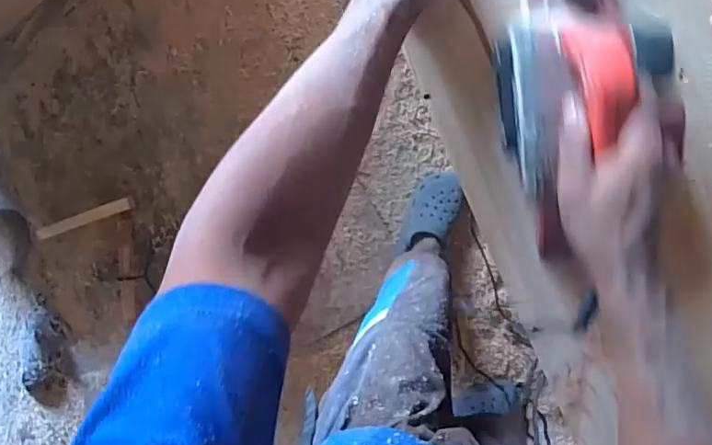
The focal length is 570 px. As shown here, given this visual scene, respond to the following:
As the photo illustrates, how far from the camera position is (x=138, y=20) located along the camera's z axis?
132.5 centimetres

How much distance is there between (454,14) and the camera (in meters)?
0.468

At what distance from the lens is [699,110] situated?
45.2 cm

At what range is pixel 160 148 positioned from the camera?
1387 millimetres

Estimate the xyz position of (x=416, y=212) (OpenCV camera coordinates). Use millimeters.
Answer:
(139, -23, 1293)

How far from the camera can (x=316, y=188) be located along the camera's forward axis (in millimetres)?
337

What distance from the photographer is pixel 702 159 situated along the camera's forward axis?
1.503 feet

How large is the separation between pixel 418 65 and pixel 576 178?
0.694 ft

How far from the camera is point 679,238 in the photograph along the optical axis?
46.3cm

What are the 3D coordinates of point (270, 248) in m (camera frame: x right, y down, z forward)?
(-0.047, 0.014, 0.305)

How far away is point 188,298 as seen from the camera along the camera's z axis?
0.263 meters

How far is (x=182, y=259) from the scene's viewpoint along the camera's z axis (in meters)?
0.292

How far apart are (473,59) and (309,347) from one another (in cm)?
107.3

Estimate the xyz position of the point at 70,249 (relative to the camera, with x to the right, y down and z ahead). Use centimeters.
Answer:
(-83.9, 8.2, 149.1)
